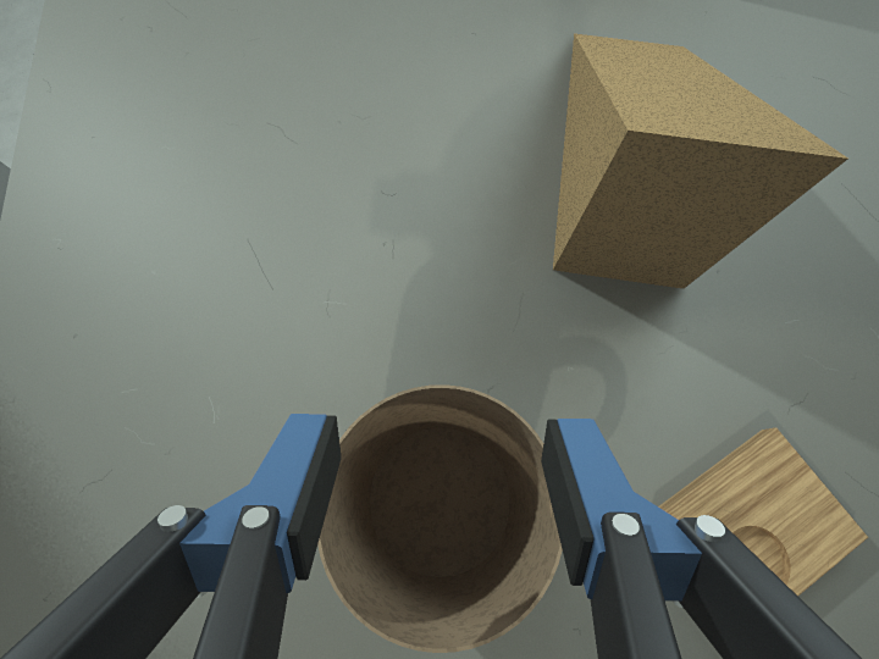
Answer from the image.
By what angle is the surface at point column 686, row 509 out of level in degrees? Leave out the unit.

0

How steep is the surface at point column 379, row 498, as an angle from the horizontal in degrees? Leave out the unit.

0

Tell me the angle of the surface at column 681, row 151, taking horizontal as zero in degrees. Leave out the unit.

90

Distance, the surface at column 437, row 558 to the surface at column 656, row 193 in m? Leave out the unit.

0.183

